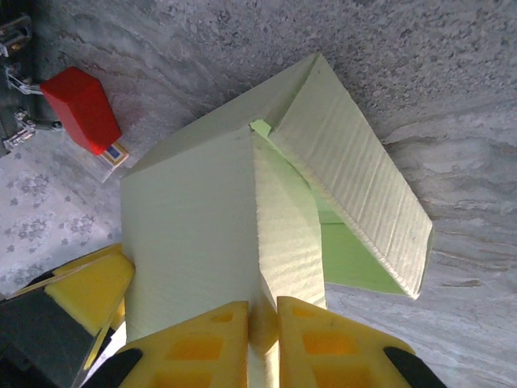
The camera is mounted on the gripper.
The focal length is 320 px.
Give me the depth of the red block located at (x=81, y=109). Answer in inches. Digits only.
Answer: 9
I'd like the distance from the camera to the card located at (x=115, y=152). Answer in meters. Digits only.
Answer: 0.30
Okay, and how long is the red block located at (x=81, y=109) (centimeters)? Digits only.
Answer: 7
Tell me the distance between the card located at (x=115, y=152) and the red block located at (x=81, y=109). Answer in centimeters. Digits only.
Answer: 7
